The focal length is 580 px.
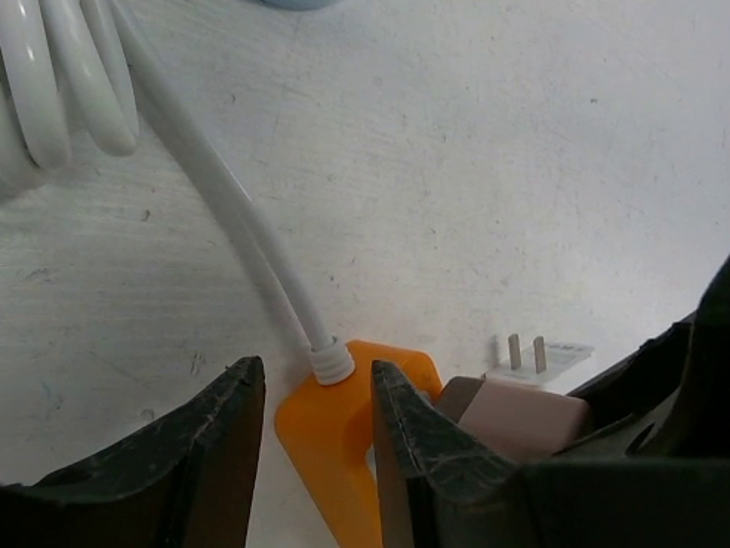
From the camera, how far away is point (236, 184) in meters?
0.18

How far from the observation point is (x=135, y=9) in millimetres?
156

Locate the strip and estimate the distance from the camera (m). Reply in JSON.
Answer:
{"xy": [345, 428], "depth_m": 0.175}

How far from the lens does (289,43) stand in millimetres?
191

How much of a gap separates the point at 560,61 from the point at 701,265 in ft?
0.80

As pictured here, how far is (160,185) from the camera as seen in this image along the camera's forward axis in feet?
0.53

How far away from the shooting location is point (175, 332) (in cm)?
16.5

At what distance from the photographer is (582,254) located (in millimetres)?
329

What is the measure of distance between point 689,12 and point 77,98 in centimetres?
45.1

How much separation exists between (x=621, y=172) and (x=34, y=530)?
37.3cm

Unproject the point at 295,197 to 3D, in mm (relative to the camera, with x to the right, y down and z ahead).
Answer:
(-23, -25, 194)

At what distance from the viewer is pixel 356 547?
194 millimetres

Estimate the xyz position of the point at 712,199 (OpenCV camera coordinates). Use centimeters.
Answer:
(27.6, -5.9, 47.5)

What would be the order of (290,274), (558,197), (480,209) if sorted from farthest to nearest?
(558,197) > (480,209) > (290,274)

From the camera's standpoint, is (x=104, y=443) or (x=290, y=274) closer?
(x=104, y=443)

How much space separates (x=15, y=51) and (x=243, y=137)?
0.277 feet

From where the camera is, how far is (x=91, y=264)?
14.8cm

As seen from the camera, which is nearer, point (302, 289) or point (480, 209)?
point (302, 289)
